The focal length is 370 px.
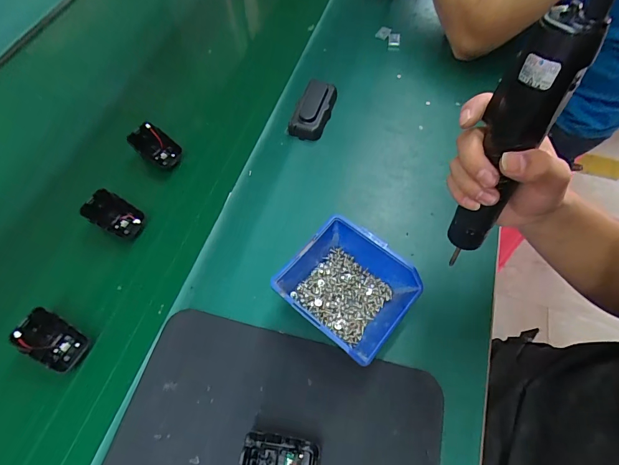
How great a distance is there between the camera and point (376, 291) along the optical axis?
416mm

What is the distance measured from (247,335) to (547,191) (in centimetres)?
30.8

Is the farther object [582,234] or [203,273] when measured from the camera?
[203,273]

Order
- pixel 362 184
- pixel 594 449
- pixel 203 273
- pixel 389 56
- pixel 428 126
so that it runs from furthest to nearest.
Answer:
1. pixel 389 56
2. pixel 428 126
3. pixel 362 184
4. pixel 203 273
5. pixel 594 449

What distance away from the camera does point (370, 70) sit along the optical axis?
580mm

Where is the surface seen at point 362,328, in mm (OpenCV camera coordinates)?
(57, 103, 399)

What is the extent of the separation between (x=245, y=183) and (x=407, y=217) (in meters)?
0.220

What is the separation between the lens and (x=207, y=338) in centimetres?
39.8

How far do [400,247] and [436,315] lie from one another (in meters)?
0.090

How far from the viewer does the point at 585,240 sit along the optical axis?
341 millimetres

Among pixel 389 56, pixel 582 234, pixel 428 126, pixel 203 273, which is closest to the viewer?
pixel 582 234

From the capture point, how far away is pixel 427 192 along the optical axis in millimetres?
490

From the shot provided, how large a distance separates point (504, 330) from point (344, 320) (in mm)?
991

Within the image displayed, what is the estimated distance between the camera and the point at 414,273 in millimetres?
380

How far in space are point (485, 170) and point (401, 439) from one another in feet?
0.845

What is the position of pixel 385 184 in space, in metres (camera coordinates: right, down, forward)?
(0.102, -0.065, 0.498)

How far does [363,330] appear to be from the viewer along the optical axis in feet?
1.305

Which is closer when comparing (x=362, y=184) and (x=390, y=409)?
(x=390, y=409)

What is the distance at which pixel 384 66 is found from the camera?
0.597 meters

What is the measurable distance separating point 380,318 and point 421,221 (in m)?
0.145

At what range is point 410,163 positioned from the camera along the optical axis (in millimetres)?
515

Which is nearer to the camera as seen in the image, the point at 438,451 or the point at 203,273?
the point at 438,451

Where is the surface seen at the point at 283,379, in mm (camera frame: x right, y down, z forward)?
(-26, 149, 378)
